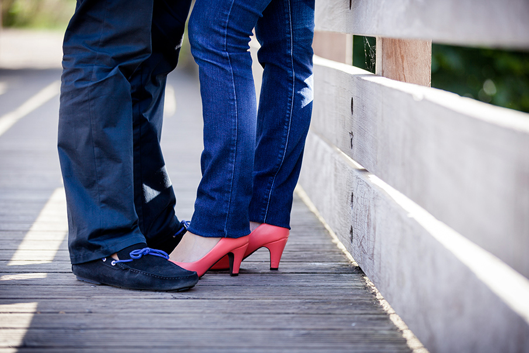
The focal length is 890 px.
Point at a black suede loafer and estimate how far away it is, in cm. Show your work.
Pixel: (137, 271)
Edge pixels: (72, 267), (197, 276)
Apparent size = sqrt((197 - 72)^2 + (276 - 267)^2) = 125 px
Actual size: about 27.0 cm
Distance from the camera = focal length * actual size / apparent size = 890 * 27.0 / 125 = 192.2 cm
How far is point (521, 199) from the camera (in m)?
1.347
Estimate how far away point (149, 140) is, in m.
2.073
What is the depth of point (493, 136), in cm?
140.6
